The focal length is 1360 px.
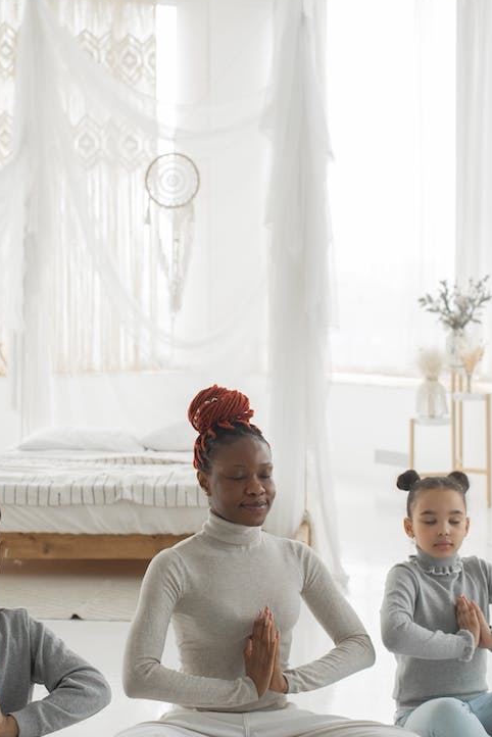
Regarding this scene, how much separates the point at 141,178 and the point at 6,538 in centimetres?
173

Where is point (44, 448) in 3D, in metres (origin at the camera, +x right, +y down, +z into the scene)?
(-0.84, 0.33, 5.63)

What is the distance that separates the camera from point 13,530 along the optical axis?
4.87 meters

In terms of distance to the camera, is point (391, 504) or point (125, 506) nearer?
point (125, 506)

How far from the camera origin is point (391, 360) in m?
7.73

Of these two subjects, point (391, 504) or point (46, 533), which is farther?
point (391, 504)

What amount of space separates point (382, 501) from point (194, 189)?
194cm

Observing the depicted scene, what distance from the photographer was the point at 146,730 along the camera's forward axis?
2.59m

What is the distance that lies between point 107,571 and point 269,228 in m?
1.41

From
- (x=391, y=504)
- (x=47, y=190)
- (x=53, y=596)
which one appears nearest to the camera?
(x=53, y=596)

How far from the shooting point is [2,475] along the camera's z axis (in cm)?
502

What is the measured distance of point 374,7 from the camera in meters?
7.80

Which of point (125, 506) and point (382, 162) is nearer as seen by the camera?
point (125, 506)

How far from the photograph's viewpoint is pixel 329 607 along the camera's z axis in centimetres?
280

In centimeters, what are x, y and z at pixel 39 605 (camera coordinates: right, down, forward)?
(-68, 79, 447)

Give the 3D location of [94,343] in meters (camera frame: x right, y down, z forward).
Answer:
(-0.65, -0.11, 5.78)

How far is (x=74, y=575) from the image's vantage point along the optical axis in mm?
4945

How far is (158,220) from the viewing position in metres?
5.95

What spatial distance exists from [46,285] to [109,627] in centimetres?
186

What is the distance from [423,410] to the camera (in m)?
6.71

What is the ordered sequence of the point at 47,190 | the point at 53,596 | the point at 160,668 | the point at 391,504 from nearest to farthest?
the point at 160,668
the point at 53,596
the point at 47,190
the point at 391,504

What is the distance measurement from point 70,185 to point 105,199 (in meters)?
0.22

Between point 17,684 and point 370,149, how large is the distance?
589 centimetres
